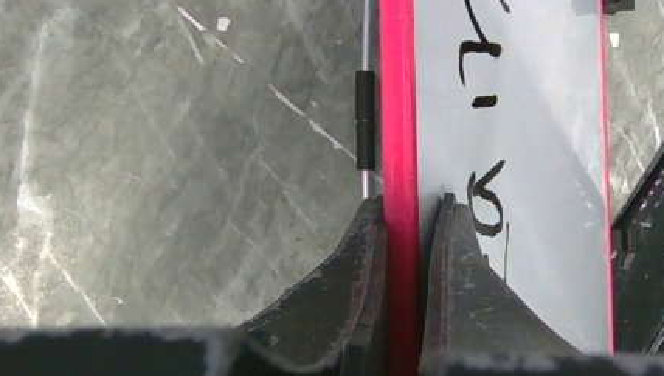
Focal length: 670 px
Question: What's the distance from my viewpoint to the spot at column 64, row 56?
Answer: 13.0 inches

Question: Need the farther of the spot at column 644, row 148 and the spot at column 11, row 120 from the camera.
Answer: The spot at column 644, row 148

Question: I'd like to know how much farther the spot at column 625, row 165 is than the spot at column 78, row 135 from where the camera is.
Answer: 3.0 inches

Question: How far does the camera sit from the spot at column 214, row 109?
Answer: 13.7 inches

